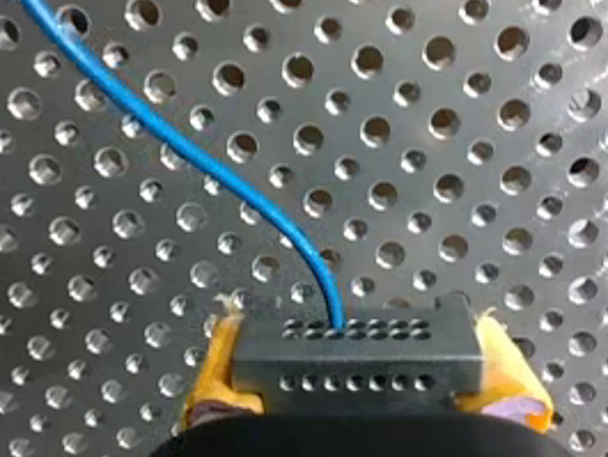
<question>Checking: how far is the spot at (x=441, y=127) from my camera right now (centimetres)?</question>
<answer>21.0</answer>
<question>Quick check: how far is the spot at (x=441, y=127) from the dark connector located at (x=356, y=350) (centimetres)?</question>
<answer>11.7</answer>
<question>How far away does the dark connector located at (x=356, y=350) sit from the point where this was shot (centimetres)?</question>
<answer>11.1</answer>
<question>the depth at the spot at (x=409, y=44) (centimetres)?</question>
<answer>19.4</answer>
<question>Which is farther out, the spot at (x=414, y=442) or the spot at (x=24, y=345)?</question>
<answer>spot at (x=24, y=345)</answer>
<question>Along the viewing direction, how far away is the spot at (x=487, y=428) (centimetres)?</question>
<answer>8.0</answer>
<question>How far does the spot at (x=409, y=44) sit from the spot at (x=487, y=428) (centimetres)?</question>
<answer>13.6</answer>
